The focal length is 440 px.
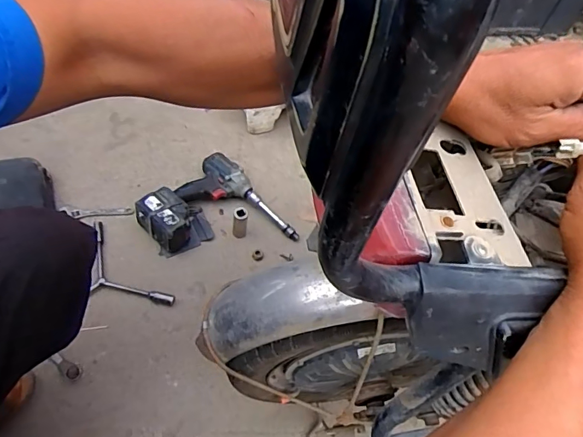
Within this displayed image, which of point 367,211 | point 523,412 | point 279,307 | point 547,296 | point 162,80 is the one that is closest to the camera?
point 367,211

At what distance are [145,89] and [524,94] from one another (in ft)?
0.837

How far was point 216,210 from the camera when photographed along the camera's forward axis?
931 mm

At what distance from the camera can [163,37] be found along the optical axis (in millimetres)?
280

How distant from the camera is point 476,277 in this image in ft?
0.819

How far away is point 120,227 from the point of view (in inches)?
34.40

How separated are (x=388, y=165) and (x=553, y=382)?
171mm

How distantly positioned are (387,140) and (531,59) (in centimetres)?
20.4

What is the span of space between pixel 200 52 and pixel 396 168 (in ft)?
0.649

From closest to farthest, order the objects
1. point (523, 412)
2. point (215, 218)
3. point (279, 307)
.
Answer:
point (523, 412), point (279, 307), point (215, 218)

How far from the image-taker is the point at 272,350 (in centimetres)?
47.1

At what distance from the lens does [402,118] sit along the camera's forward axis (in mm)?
118

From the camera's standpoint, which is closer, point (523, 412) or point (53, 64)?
point (523, 412)

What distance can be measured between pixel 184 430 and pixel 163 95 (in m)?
0.579

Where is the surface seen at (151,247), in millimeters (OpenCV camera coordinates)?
(-277, 57, 862)

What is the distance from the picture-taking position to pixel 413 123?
12.0 centimetres

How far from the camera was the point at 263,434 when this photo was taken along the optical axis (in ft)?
2.357

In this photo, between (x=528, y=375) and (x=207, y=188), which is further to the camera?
(x=207, y=188)

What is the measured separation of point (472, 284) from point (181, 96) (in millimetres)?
236

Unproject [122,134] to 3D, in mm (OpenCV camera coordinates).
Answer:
(-388, -193, 1000)

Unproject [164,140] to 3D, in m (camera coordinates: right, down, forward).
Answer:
(-0.294, -0.182, 1.013)

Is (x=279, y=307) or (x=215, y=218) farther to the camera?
(x=215, y=218)

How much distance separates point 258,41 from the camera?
27.7 cm
